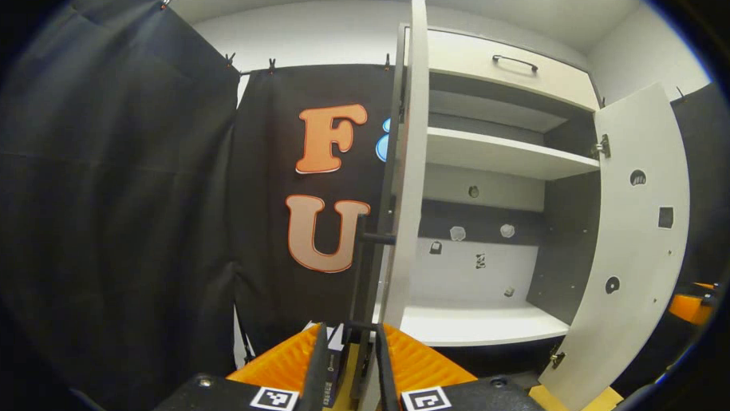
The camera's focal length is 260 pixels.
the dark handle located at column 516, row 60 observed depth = 0.409 meters.
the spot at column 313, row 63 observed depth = 1.015 meters.
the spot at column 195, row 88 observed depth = 0.675 meters.
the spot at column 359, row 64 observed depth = 0.971 meters.
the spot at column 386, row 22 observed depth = 1.008 meters.
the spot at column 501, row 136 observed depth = 0.692 meters.
